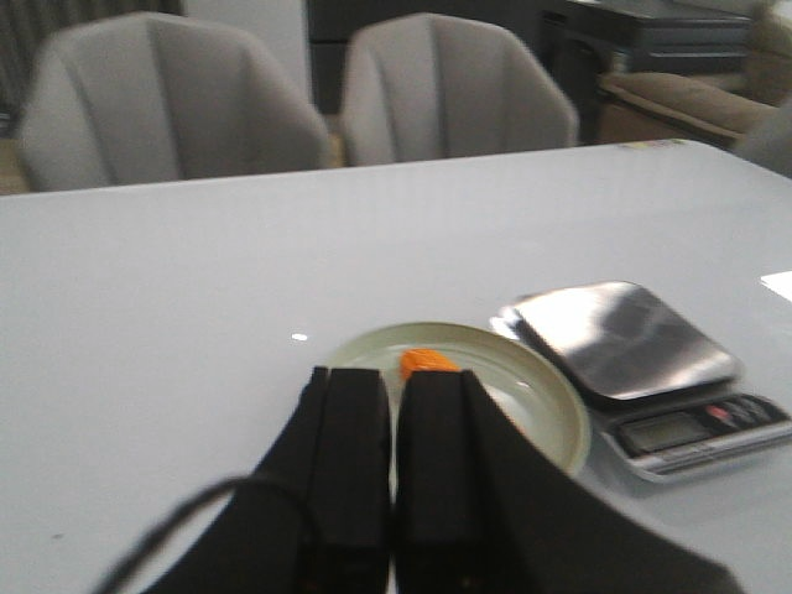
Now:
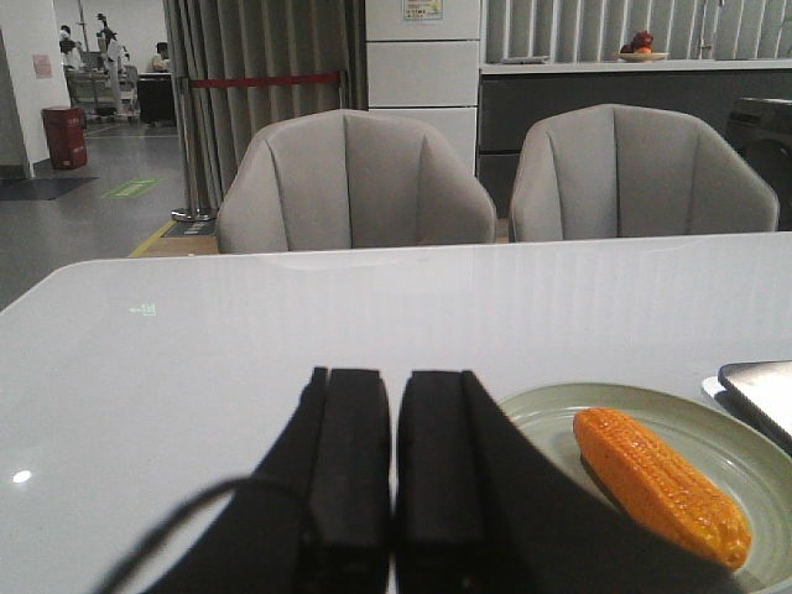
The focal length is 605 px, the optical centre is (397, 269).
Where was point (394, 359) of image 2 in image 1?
[233, 309]
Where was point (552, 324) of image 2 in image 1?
[381, 258]
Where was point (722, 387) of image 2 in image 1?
[516, 315]
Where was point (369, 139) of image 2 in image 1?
[184, 49]
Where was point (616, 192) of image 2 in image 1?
[439, 104]
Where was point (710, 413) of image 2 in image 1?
[506, 341]
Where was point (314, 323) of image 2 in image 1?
[146, 275]
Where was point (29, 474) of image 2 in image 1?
out of view
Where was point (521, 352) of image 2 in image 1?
[354, 289]
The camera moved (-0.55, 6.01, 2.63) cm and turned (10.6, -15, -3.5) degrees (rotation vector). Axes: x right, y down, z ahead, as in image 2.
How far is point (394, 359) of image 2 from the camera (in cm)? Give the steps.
In image 1: (233, 309)
Lens distortion: small
Without the rotation = (233, 309) rotated by (-10.6, 15, 3.5) degrees = (388, 416)
Parallax in y = 416 - 359 = 57 px
Pixels from centre = 416 - 269 = 147 px
Depth = (focal length * move down - pixels from centre * move ahead) / parallax = (605 * 6.01 - 147 * 2.63) / 57 = (3636.05 - 386.61) / 57 = 3249.44 / 57 = 57.0 cm
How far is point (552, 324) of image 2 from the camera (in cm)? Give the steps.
In image 1: (381, 258)
Lens distortion: small
Without the rotation = (381, 258) rotated by (-10.6, 15, 3.5) degrees = (541, 377)
Parallax in y = 377 - 324 = 53 px
Pixels from centre = 377 - 269 = 108 px
Depth = (focal length * move down - pixels from centre * move ahead) / parallax = (605 * 6.01 - 108 * 2.63) / 53 = (3636.05 - 284.04) / 53 = 3352.01 / 53 = 63.2 cm
